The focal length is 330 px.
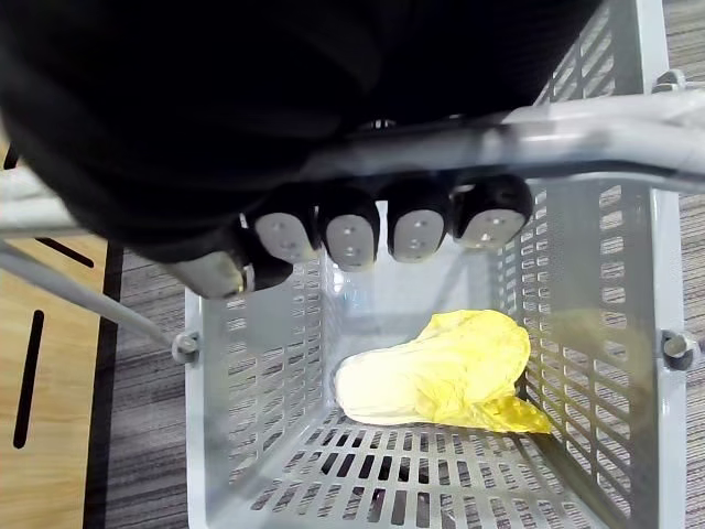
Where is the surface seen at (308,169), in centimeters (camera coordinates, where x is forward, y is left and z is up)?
(7.7, 0.8, 2.5)

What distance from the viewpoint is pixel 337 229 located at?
0.083m

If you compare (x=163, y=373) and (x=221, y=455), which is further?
(x=163, y=373)

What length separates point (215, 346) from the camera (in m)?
0.200

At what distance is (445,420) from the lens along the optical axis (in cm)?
31.5

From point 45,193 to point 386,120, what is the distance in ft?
0.295

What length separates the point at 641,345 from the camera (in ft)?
0.491

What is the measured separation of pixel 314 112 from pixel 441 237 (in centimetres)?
4.5

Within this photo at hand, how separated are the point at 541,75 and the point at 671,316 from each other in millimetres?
134

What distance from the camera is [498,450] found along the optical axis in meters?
0.268

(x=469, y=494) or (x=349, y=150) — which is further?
(x=469, y=494)

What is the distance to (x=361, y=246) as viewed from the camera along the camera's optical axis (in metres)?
0.089

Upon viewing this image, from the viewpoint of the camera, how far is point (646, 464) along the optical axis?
0.148m

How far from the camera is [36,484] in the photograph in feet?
1.696

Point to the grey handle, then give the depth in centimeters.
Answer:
(573, 138), 6.6 centimeters

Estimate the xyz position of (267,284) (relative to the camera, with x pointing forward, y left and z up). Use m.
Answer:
(0.106, 0.024, -0.002)

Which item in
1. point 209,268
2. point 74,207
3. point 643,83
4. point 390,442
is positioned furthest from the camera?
point 390,442

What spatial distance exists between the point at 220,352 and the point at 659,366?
0.721 ft
